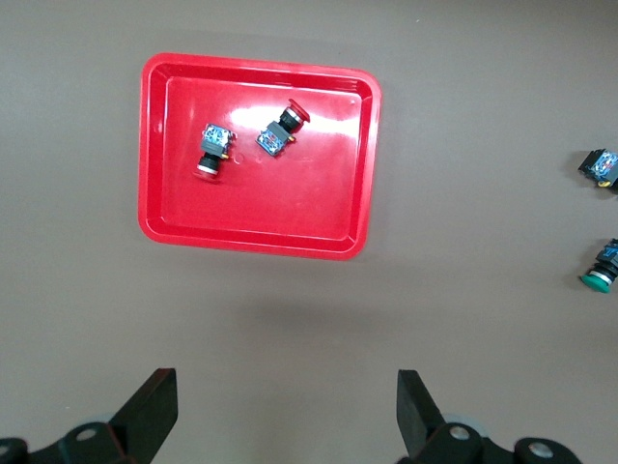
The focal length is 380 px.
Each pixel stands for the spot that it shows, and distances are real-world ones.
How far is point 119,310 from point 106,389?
140 millimetres

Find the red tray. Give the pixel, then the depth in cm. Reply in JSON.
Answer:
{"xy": [289, 193], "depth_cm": 55.8}

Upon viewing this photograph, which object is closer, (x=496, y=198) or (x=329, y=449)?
(x=496, y=198)

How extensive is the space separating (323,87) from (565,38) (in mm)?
343

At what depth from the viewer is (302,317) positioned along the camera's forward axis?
588 millimetres

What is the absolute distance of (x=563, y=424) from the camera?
602 millimetres

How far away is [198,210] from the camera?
0.56 meters

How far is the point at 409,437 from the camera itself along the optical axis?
131 millimetres

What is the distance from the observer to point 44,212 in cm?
57.4

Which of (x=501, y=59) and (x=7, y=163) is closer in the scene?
(x=501, y=59)

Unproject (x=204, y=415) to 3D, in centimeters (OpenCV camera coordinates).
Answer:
(-17.9, 29.7, 61.7)

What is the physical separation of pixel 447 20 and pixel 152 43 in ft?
1.38

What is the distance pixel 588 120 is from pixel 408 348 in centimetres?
42.5

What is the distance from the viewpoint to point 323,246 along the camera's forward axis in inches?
21.75

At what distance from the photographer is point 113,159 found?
55.9cm

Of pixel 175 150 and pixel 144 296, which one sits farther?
pixel 144 296

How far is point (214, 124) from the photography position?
0.55 m

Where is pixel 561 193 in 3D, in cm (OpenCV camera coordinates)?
(36.9, -6.3, 54.8)
